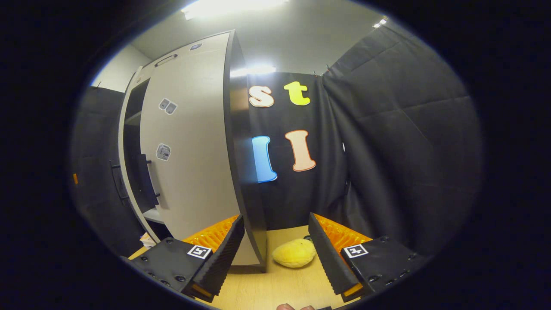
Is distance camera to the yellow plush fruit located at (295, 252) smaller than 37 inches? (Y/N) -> Y
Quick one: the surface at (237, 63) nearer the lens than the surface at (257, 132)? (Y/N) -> Y
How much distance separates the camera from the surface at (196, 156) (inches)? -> 10.7 inches
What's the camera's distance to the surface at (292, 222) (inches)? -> 35.6 inches
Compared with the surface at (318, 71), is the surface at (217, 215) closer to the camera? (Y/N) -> Y
